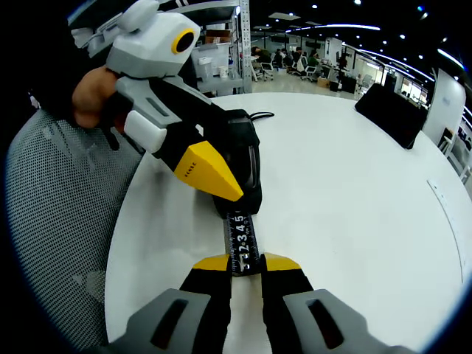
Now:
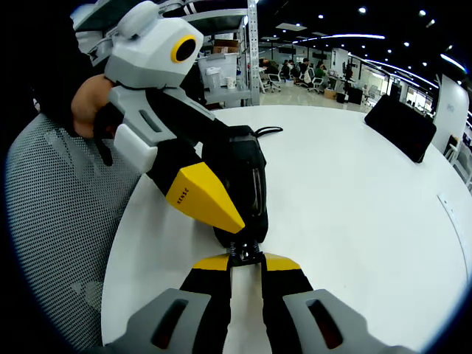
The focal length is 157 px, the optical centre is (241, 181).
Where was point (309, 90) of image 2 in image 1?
[302, 78]
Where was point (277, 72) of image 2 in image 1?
[270, 61]
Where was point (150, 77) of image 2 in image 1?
[153, 68]
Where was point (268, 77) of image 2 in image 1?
[260, 65]
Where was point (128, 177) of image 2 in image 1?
[127, 165]
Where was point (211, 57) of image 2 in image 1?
[203, 48]
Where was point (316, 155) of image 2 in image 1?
[307, 139]
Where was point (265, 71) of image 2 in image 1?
[257, 59]
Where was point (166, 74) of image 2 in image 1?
[167, 64]
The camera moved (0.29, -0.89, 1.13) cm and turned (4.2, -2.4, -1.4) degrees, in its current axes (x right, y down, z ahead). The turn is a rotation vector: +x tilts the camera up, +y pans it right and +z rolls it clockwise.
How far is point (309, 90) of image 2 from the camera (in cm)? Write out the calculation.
In image 1: (302, 78)
Lens distortion: too large to triangulate
Depth by eye: about 388.4 cm
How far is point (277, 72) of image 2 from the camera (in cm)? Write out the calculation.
In image 1: (270, 61)
Lens distortion: too large to triangulate
Depth by eye: about 355.8 cm
